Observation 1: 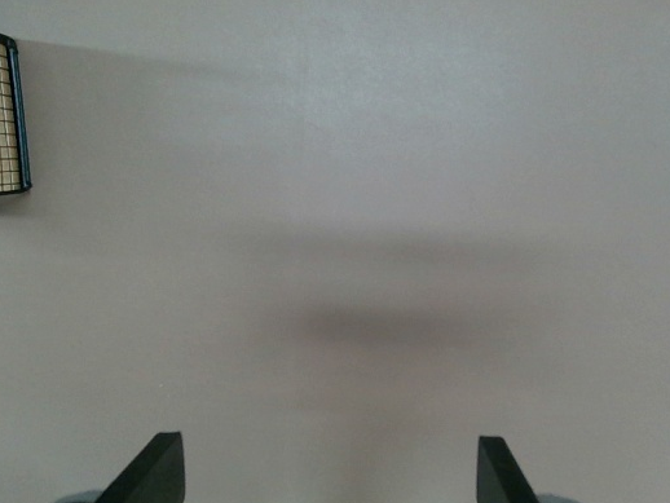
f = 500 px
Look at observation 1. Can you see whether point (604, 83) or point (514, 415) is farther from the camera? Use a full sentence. Comparing point (604, 83) with point (514, 415), the object at greater depth is point (514, 415).
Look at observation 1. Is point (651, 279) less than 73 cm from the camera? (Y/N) Y
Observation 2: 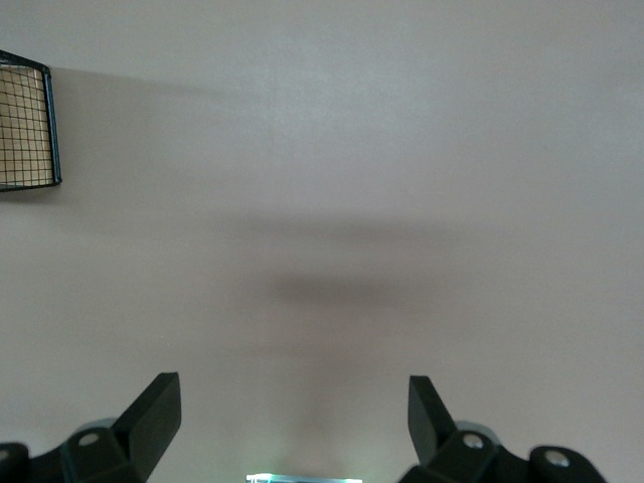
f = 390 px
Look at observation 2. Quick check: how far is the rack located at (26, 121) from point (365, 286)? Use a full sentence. distance from the rack located at (26, 121) to point (365, 286) is roughly 51.0 cm
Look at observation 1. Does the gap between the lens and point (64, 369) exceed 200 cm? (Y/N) N
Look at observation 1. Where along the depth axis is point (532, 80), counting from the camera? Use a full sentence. Point (532, 80) sits 50.9 cm from the camera.
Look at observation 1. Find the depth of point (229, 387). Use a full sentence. Looking through the camera, point (229, 387) is about 60.6 cm away.
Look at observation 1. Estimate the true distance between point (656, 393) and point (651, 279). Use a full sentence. The real-world distance between point (656, 393) and point (651, 279) is approximately 14.2 cm.
